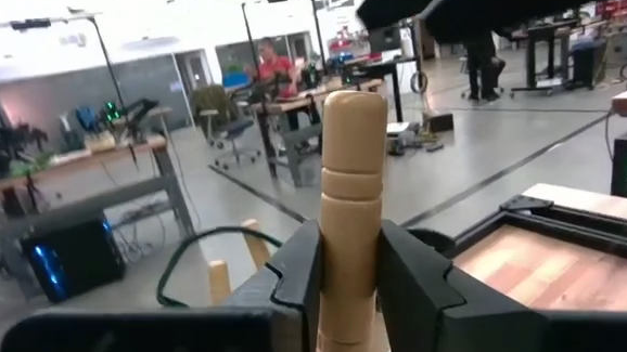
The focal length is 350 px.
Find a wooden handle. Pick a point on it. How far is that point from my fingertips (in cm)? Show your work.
Where the fingertips would meet: pixel (346, 243), depth: about 11.0 cm
Wooden handle: pixel (356, 109), depth: about 8.3 cm
Forward = object depth - fingertip depth = 8.3 - 11.0 = -2.7 cm
Right of the fingertips: about 0.0 cm
Down from the fingertips: about -3.6 cm
Distance = sqrt(forward^2 + right^2 + down^2) = sqrt((-2.7)^2 + 0.0^2 + (-3.6)^2) = 4.5 cm
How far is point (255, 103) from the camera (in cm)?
373.1
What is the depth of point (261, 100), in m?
3.564
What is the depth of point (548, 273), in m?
0.462
